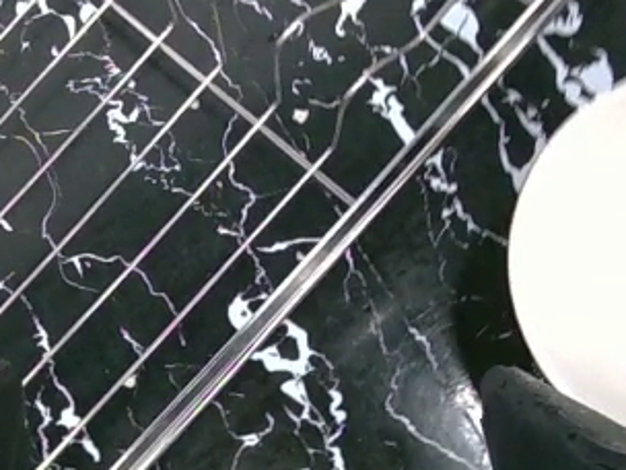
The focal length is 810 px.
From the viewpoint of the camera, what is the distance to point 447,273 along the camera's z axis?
13.08 inches

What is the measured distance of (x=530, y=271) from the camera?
0.244m

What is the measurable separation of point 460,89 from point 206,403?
0.170 meters

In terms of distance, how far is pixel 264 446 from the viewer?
323 millimetres

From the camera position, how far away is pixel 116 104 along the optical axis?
0.368 m

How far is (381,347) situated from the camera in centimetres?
32.8

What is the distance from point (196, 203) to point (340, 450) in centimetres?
12.2

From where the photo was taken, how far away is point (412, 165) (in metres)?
0.342

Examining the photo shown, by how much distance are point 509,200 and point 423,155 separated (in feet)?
0.131

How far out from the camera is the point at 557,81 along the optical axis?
347 millimetres

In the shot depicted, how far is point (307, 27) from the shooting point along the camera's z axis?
0.367 meters

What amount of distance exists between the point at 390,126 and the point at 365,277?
6.6 centimetres

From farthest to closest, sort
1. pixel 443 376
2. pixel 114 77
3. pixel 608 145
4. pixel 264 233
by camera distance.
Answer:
1. pixel 114 77
2. pixel 264 233
3. pixel 443 376
4. pixel 608 145

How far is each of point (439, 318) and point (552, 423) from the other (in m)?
0.209

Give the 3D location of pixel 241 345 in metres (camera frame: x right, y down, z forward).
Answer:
(-0.030, 0.046, 0.332)

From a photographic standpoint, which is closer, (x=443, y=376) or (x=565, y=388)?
(x=565, y=388)

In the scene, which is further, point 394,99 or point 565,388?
point 394,99

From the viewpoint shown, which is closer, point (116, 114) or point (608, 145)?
point (608, 145)

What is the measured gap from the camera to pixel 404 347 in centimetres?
32.7

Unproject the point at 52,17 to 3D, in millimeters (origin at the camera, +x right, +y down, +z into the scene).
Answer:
(-125, -104, 384)

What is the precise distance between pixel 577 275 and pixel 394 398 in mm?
92

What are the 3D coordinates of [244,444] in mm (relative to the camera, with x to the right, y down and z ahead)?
(-28, 86, 323)

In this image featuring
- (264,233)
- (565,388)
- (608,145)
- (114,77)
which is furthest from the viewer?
(114,77)
